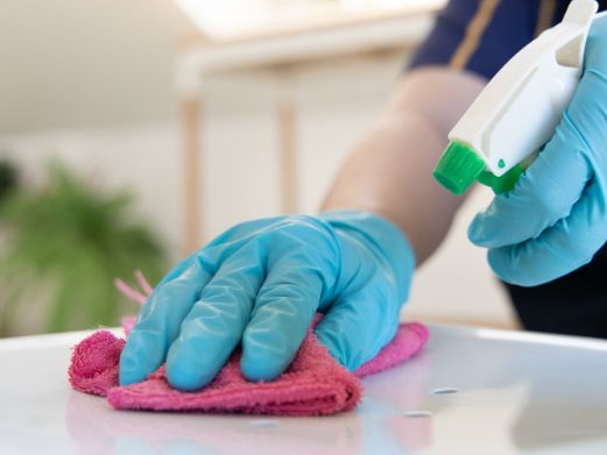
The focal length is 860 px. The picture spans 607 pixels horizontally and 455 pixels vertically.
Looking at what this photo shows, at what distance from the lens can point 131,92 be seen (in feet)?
10.1

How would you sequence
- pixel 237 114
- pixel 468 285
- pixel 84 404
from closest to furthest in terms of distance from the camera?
pixel 84 404 < pixel 468 285 < pixel 237 114

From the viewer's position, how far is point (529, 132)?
1.32 ft

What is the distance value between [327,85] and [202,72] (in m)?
0.41

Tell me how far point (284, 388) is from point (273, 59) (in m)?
2.02

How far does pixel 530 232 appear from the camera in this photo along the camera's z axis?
45 centimetres

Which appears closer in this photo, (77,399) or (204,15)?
(77,399)

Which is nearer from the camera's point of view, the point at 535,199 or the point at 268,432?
the point at 268,432

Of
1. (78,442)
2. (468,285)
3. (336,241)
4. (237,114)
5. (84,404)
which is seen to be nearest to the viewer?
(78,442)

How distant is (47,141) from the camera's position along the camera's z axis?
3.38 meters

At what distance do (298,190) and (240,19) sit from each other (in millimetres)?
580

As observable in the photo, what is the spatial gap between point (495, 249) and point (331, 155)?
2.13 meters

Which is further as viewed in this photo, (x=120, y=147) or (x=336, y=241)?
(x=120, y=147)

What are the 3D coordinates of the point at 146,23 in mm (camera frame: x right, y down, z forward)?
(-505, -656, 2769)

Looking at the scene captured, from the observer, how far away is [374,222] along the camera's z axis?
589mm

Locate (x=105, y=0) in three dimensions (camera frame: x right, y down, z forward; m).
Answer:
(-0.62, -0.72, 2.72)

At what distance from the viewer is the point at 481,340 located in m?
0.57

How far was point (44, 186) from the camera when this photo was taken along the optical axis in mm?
3271

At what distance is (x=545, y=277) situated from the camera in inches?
19.0

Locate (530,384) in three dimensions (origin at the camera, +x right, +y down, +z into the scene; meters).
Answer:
(0.11, 0.07, 0.40)

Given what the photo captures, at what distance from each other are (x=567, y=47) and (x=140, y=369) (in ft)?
0.85

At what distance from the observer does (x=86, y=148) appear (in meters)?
3.35

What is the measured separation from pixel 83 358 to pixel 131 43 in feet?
8.45
